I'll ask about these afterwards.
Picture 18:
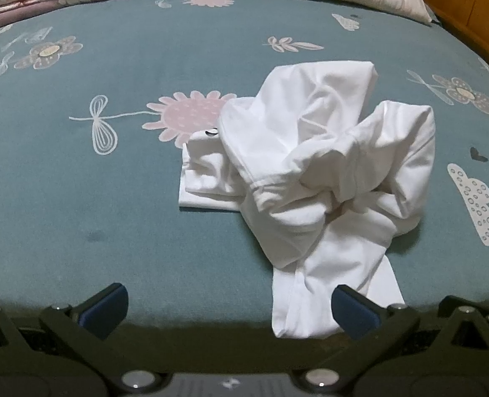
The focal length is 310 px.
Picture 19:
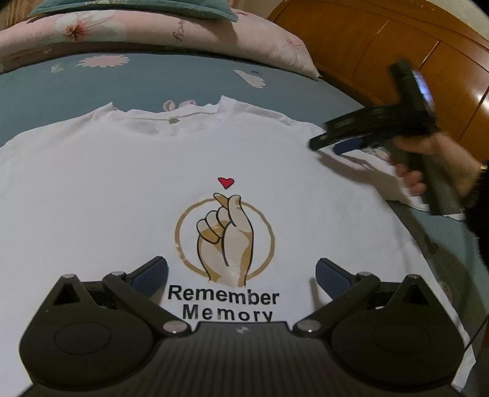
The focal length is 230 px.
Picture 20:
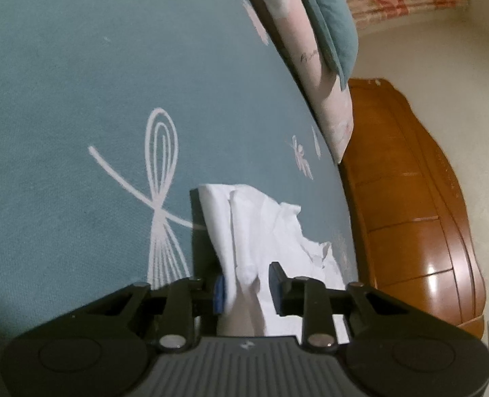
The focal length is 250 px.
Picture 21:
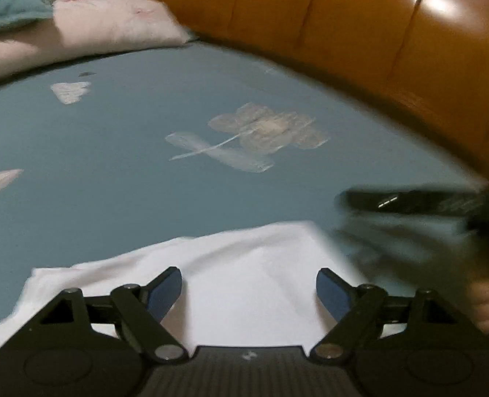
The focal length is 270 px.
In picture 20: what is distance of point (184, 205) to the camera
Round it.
Point (184, 205) sits 14 cm from the camera.
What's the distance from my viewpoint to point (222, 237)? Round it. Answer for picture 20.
The camera's distance to point (222, 237) comes out to 14 cm.
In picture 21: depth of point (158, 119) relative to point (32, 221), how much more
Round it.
With point (32, 221) set to zero depth, point (158, 119) sits at 17 cm.
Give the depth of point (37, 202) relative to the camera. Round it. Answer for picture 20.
From the lens, point (37, 202) is about 6 cm away.
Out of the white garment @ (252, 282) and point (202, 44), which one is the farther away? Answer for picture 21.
Between point (202, 44) and the white garment @ (252, 282), the one that lies farther from the camera is point (202, 44).
